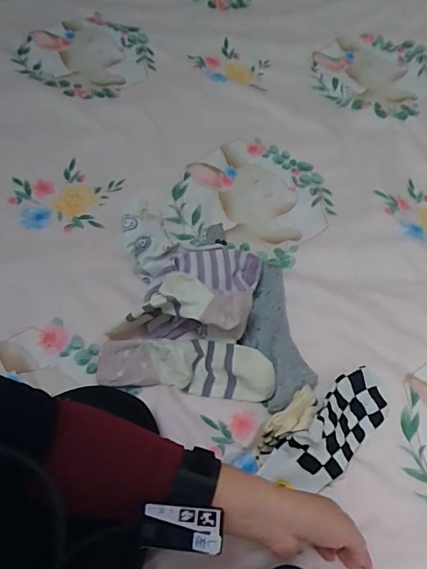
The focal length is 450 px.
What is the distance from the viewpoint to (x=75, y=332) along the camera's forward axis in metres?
0.598

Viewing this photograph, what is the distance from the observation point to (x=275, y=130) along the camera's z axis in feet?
2.649

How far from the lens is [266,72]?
919mm

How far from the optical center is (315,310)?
639 millimetres

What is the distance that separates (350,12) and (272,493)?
104.2 centimetres

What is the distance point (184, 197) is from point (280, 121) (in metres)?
0.261

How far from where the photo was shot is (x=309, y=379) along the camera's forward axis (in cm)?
56.6

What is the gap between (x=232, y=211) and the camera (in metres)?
0.724

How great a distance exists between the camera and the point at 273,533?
1.310ft

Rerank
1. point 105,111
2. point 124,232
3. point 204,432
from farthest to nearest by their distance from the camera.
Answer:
point 105,111 → point 124,232 → point 204,432

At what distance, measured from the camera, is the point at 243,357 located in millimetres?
571

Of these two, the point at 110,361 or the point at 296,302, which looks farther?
the point at 296,302

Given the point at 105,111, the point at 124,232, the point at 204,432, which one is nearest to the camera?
the point at 204,432

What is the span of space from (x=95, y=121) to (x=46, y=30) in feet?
1.014

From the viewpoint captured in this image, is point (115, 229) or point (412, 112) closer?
point (115, 229)

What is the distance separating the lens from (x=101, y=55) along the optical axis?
905 mm

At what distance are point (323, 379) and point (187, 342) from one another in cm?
18.4

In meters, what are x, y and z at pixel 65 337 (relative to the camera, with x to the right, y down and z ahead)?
(-0.195, 0.070, 0.590)

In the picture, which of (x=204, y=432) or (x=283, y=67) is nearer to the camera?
(x=204, y=432)

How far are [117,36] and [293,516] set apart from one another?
0.903 m

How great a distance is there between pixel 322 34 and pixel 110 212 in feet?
2.130

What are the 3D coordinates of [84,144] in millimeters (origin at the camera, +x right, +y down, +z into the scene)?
(-216, -234, 753)

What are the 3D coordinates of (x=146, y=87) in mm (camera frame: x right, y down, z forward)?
(-126, -372, 851)
